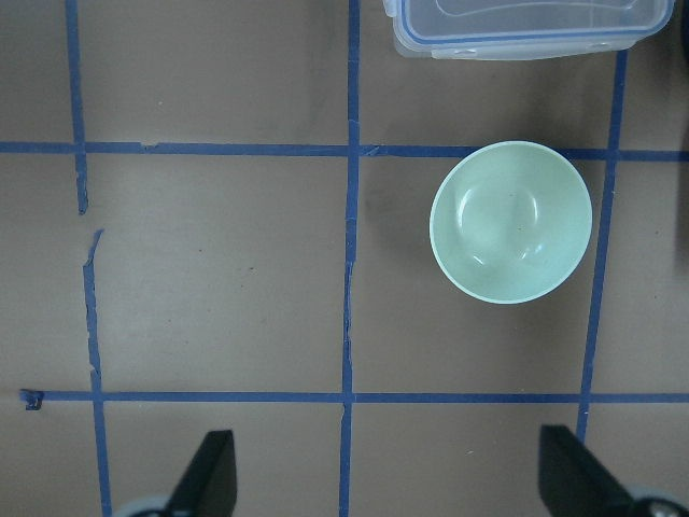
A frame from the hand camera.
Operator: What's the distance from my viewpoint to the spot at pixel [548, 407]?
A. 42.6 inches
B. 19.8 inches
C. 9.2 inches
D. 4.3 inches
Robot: B
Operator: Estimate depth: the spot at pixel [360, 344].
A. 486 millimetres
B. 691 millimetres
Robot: A
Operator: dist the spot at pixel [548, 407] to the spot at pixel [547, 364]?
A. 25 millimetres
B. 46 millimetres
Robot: B
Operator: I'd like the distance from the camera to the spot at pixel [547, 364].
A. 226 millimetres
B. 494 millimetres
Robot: B
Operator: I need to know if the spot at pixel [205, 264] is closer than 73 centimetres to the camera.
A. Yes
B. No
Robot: A
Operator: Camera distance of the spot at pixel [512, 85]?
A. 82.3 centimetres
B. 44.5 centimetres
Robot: B
